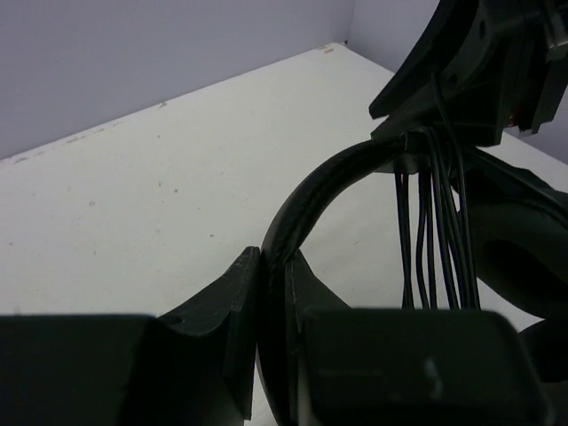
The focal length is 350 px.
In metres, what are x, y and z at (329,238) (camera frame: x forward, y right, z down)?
(0.439, 0.055, 0.026)

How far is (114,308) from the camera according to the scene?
0.362 meters

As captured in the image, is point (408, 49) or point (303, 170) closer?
point (303, 170)

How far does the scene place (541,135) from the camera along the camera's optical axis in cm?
60.6

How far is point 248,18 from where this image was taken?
62.3cm

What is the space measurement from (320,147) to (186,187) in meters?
0.219

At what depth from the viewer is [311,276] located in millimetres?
109

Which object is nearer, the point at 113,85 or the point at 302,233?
the point at 302,233

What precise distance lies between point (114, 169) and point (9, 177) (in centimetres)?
13.6

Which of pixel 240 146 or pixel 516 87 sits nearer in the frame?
pixel 516 87

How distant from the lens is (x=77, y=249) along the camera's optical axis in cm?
40.5

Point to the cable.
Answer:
[429,231]

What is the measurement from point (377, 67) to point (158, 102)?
46.3 cm

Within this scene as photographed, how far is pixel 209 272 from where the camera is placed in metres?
0.397

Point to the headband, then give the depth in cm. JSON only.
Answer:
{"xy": [306, 200], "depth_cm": 12.9}

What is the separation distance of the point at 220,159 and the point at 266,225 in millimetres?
146

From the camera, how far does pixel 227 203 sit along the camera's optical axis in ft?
1.531

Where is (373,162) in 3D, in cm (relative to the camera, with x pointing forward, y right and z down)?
(14.4, 3.6, -2.3)

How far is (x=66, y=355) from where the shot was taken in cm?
3.2
